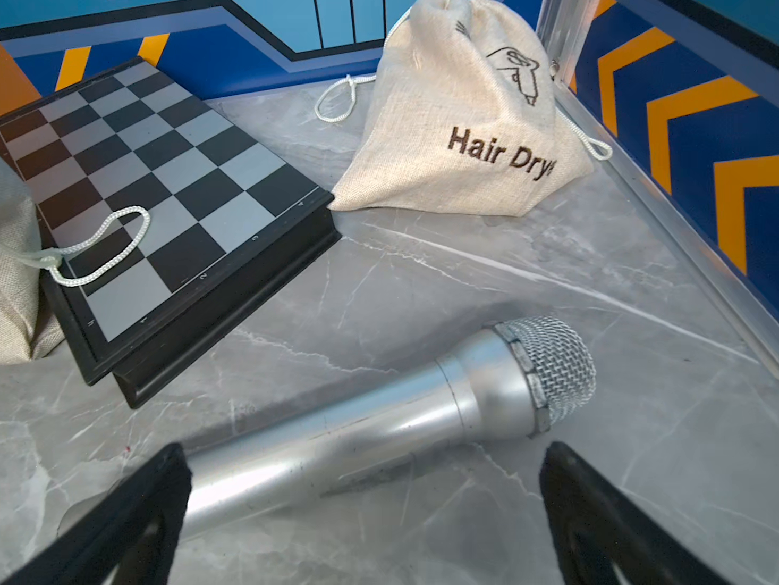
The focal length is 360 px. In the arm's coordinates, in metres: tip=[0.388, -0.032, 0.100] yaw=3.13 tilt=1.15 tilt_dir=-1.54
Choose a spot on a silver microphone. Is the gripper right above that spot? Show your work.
Silver microphone: pixel (362, 433)
Spot straight below the gripper: (381, 508)
Error right in the image ≈ -0.005 m
Error up in the image ≈ 0.021 m
Image right, in the arm's axes = (cos(yaw), sin(yaw)) = (cos(3.13), sin(3.13)) = (-1.000, 0.012)
Image up, in the arm's axes = (-sin(yaw), cos(yaw)) = (-0.012, -1.000)
Move = error right · image right + error up · image up = -0.005 · (-1.000, 0.012) + 0.021 · (-0.012, -1.000) = (0.005, -0.021) m
Goal = tip + move = (0.388, -0.032) + (0.005, -0.021) = (0.393, -0.053) m
Distance to move = √(0.005² + (-0.021)²) = 0.022 m
Lined up (within 0.02 m)? 0.022 ≥ 0.02, so no
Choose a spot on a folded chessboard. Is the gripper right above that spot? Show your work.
Folded chessboard: pixel (163, 167)
Spot straight below the gripper: (381, 508)
Error right in the image ≈ -0.155 m
Error up in the image ≈ 0.193 m
Image right, in the arm's axes = (cos(yaw), sin(yaw)) = (cos(3.13), sin(3.13)) = (-1.000, 0.012)
Image up, in the arm's axes = (-sin(yaw), cos(yaw)) = (-0.012, -1.000)
Move = error right · image right + error up · image up = -0.155 · (-1.000, 0.012) + 0.193 · (-0.012, -1.000) = (0.153, -0.195) m
Goal = tip + move = (0.388, -0.032) + (0.153, -0.195) = (0.541, -0.227) m
Distance to move = √(0.153² + (-0.195)²) = 0.248 m
Lined up (within 0.02 m)? 0.248 ≥ 0.02, so no
